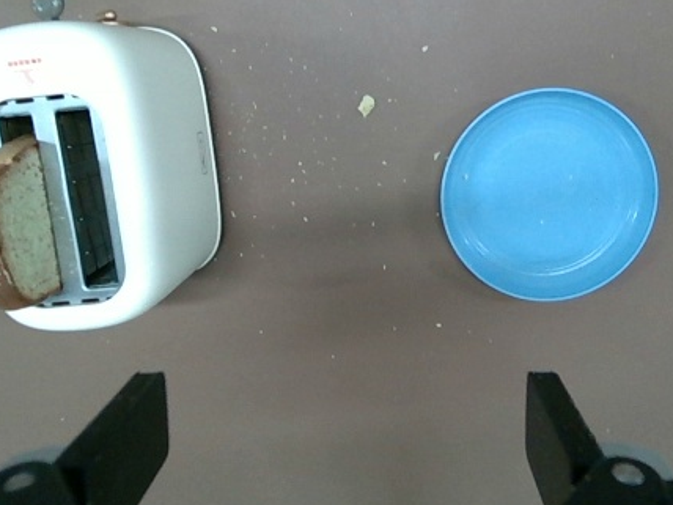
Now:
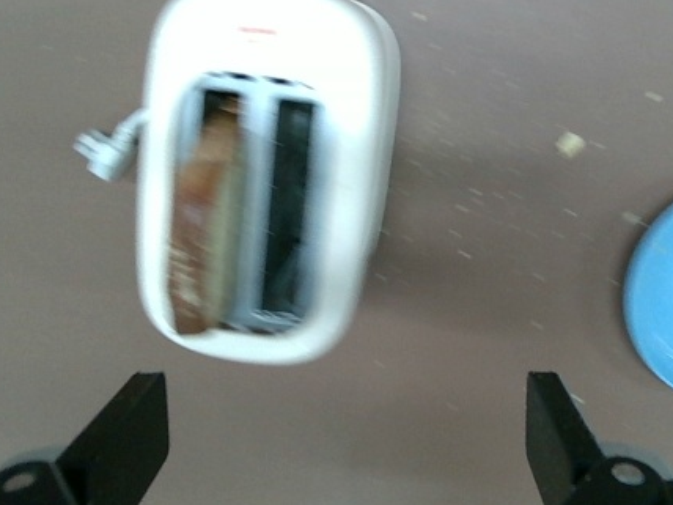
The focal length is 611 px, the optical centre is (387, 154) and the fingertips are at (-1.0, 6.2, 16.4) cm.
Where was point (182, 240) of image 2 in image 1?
out of view
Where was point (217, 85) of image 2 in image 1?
[8, 112]
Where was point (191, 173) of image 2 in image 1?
out of view
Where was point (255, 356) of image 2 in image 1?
[89, 323]
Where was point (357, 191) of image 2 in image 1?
[139, 169]
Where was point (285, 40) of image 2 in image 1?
[49, 63]
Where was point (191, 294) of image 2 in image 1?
out of view
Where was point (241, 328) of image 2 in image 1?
[74, 301]
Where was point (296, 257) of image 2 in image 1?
[109, 234]
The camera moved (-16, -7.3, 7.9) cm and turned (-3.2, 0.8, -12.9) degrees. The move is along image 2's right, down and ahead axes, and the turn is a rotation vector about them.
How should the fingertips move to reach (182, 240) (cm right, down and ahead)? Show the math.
In image 1: out of view, so can't triangulate
Depth ~ 27.9 cm
Right of the camera = (x - centre x) * depth / focal length = (182 - 387) * 27.9 / 611 = -9.4 cm
Down from the camera = (y - centre y) * depth / focal length = (240 - 154) * 27.9 / 611 = 3.9 cm
From the fingertips = (right, down, depth) - fingertips = (-9.4, 3.9, 27.9) - (-1.0, 6.2, 16.4) = (-8.4, -2.3, 11.5) cm
If I closed now, would that point be between the fingertips? no
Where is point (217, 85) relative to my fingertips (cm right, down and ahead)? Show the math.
In image 1: (8, 112)
Lens distortion: small
With the camera's turn undone = (8, 112) rotated by (3.2, -0.8, 12.9) degrees = (16, -9)
Parallax in x = 16 - 217 = -201 px
Pixels from centre = 16 - 387 = -371 px
Depth = (focal length * move right - pixels from centre * move ahead) / parallax = (611 * (-16) - (-371) * 7.9) / (-201) = (-9776 - (-2930.9)) / (-201) = -6845.1 / (-201) = 34.1 cm
Right of the camera = (x - centre x) * depth / focal length = (217 - 387) * 34.1 / 611 = -9.5 cm
Down from the camera = (y - centre y) * depth / focal length = (85 - 154) * 34.1 / 611 = -3.9 cm
From the fingertips = (right, down, depth) - fingertips = (-9.5, -3.9, 34.1) - (-1.0, 6.2, 16.4) = (-8.5, -10.1, 17.7) cm
If I closed now, would that point be between the fingertips? no
